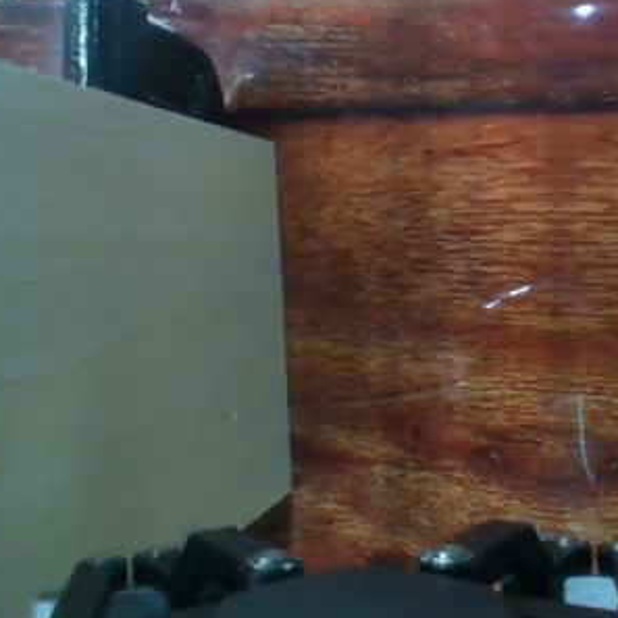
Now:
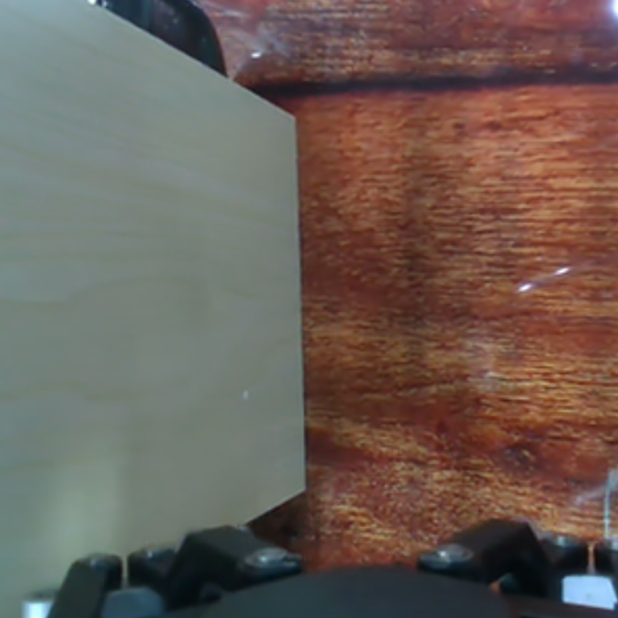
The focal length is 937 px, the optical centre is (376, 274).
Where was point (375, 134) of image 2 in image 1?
[350, 158]
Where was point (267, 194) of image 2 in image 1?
[249, 223]
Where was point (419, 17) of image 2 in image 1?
[389, 48]
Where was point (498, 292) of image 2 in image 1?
[467, 308]
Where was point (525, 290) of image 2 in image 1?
[491, 306]
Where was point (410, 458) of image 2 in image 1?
[388, 461]
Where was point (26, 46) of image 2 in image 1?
[32, 145]
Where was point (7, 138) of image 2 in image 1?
[20, 234]
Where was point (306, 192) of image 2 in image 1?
[286, 214]
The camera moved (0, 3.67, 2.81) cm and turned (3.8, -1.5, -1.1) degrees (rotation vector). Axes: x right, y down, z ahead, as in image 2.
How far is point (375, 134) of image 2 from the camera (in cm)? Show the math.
Match in image 1: (350, 158)
Lens distortion: small
Corrected for the turn = (350, 158) rotated by (-3.8, 1.5, 1.1) degrees = (376, 220)
Parallax in y = 220 - 134 = 86 px
Pixels from centre = 220 - 274 = -54 px
Depth = (focal length × move down - pixels from centre × move ahead) / parallax = (937 × 3.67 - (-54) × 2.81) / 86 = (3438.79 - (-151.74)) / 86 = 3590.53 / 86 = 41.8 cm
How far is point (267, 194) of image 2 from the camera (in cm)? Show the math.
Match in image 1: (249, 223)
Lens distortion: small
Corrected for the turn = (249, 223) rotated by (-3.8, 1.5, 1.1) degrees = (274, 283)
Parallax in y = 283 - 194 = 89 px
Pixels from centre = 283 - 274 = 9 px
Depth = (focal length × move down - pixels from centre × move ahead) / parallax = (937 × 3.67 - 9 × 2.81) / 89 = (3438.79 - 25.29) / 89 = 3413.5 / 89 = 38.4 cm
